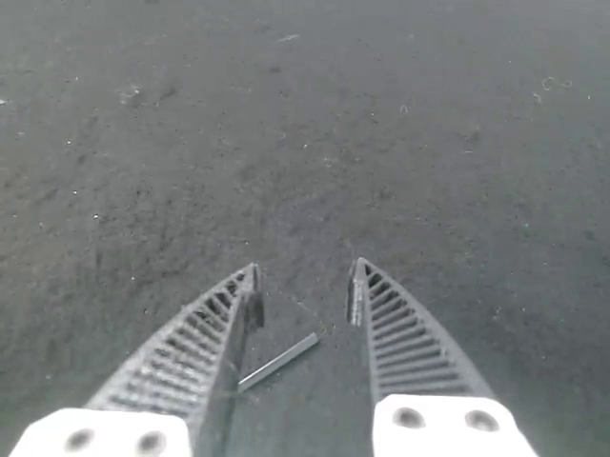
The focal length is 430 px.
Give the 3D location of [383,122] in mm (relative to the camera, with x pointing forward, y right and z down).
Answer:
(257, 50, -60)

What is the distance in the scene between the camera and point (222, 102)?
0.899 feet

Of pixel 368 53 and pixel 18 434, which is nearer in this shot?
pixel 18 434

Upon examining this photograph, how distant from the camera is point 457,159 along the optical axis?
0.785 ft

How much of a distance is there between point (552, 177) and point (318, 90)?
0.143m

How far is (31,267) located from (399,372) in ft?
0.657

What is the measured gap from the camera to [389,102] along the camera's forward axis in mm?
266

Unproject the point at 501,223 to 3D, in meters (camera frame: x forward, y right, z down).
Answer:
(0.217, 0.101, 0.000)

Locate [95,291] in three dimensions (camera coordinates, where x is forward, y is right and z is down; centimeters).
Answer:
(20.9, -9.8, 3.3)

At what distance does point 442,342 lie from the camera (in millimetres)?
97

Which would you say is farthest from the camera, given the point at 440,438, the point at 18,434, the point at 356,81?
the point at 356,81

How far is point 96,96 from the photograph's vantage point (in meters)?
0.283

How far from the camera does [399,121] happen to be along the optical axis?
0.843 ft

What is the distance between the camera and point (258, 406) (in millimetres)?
178

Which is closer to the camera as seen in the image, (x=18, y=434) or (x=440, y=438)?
(x=440, y=438)

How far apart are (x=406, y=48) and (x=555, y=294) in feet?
0.599

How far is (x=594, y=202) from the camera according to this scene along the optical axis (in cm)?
22.0

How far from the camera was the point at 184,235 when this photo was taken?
224mm

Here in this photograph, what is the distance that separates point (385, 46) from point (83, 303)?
0.241 meters

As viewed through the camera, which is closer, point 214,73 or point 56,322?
point 56,322

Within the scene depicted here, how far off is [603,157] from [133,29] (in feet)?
1.042

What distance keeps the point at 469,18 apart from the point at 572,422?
258mm

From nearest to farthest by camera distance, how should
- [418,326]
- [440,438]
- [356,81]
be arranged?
[440,438]
[418,326]
[356,81]
